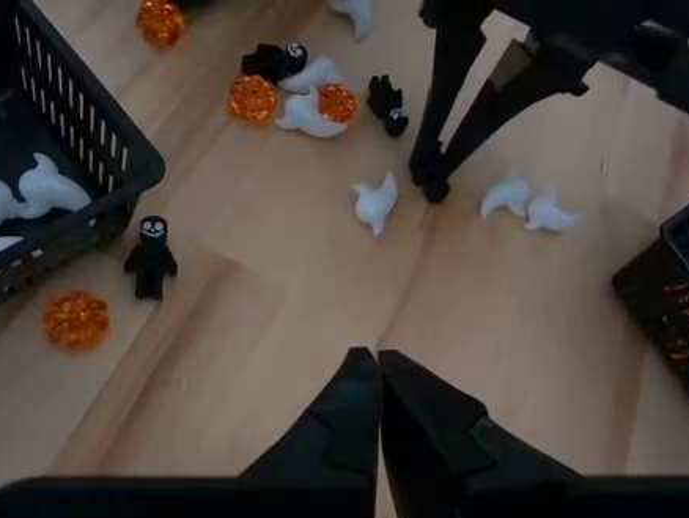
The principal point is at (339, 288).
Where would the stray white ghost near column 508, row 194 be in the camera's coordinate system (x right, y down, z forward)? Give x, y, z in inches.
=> (3.7, -2.0, 11.2)
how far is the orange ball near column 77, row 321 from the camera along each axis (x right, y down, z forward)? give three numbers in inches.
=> (-4.0, 0.5, 7.7)
